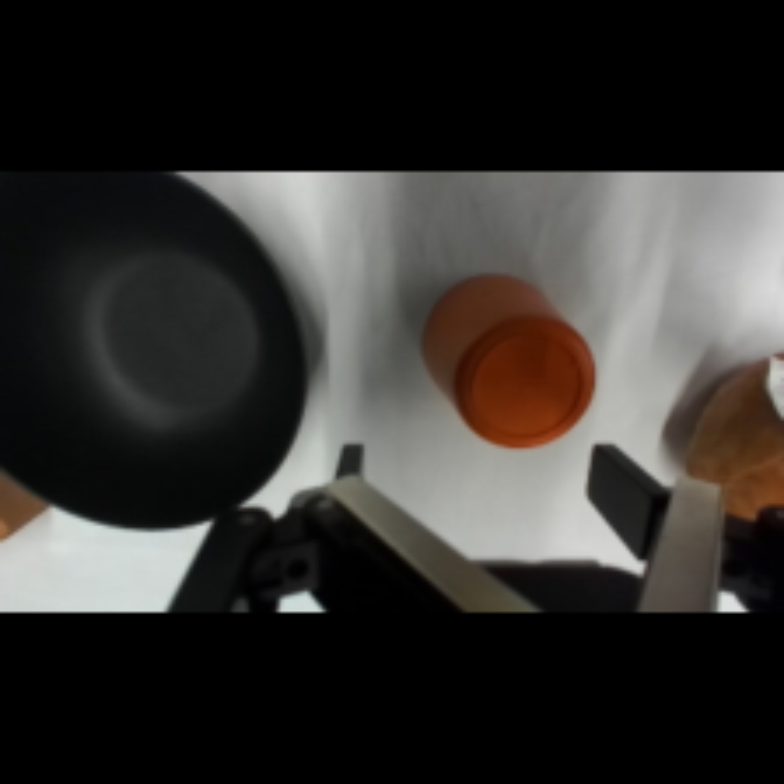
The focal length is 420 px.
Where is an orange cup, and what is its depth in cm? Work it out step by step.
Location: (516, 372)
Endpoints: (460, 409), (556, 313)
Apparent span = √((556 - 460)² + (409 - 313)²) = 136 px
Actual span ≈ 5.4 cm
Distance from the camera = focal length · actual span / apparent span = 420 · 5.4 / 136 = 16.7 cm
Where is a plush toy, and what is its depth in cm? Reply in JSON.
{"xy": [740, 442], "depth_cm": 21.0}
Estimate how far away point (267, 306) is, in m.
0.233
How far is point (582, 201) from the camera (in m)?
0.223
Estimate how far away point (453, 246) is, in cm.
23.1
